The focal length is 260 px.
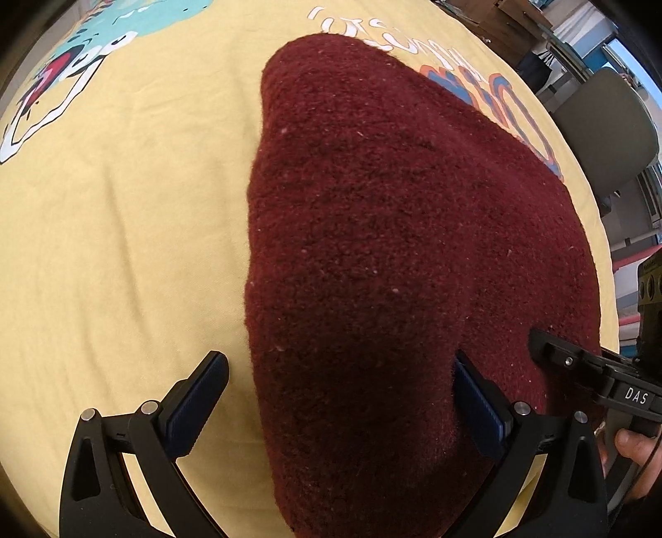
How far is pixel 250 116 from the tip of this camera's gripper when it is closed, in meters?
0.151

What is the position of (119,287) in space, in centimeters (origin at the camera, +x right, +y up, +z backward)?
(-11.4, -0.4, -10.0)

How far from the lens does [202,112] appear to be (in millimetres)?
129

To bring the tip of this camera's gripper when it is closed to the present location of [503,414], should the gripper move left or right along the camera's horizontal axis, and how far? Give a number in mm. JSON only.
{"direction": "right", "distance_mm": 54}

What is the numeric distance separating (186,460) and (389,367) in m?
0.116

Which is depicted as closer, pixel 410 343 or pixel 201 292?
pixel 410 343

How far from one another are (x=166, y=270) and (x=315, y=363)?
91 millimetres

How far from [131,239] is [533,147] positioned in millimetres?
422

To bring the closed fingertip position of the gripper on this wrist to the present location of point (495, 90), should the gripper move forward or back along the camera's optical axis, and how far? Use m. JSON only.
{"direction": "forward", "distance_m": 0.112}

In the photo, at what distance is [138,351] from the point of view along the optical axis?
0.318 ft

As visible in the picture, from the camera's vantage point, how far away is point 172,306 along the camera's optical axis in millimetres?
106

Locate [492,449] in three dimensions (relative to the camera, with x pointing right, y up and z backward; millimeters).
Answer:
(50, -53, -55)

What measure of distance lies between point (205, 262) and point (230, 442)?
0.090 metres

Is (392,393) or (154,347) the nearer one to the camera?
(392,393)

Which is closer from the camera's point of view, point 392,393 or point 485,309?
point 392,393

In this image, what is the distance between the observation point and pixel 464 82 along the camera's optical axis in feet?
0.710

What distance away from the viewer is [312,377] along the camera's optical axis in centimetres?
7.2

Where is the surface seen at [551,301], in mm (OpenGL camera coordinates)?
(173, -17, -145)

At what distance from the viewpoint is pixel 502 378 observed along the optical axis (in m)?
0.116

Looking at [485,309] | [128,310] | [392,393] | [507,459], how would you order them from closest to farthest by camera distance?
[507,459] < [392,393] < [128,310] < [485,309]

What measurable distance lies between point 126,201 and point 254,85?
0.401 feet

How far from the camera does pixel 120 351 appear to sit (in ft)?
0.308

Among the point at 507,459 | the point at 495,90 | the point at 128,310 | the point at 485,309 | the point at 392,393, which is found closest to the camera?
the point at 507,459

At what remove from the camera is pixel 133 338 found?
9.7cm

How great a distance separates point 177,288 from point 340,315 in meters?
0.086

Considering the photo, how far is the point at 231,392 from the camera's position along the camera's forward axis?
0.344 feet

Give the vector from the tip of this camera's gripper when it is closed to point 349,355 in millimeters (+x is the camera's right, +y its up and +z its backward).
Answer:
(5, 12, 57)
